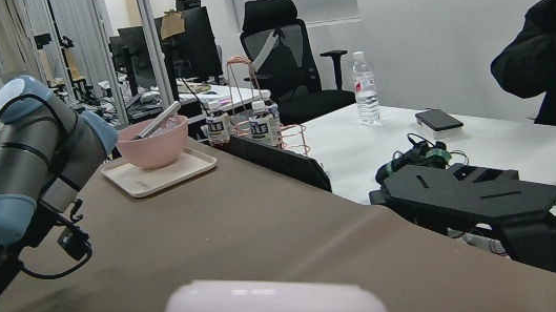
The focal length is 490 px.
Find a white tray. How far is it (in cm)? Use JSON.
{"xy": [140, 182], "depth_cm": 115.2}
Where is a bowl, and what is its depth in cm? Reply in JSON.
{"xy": [151, 152], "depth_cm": 118.1}
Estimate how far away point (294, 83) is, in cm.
340.8
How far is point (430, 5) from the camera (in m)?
2.817
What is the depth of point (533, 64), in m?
1.097
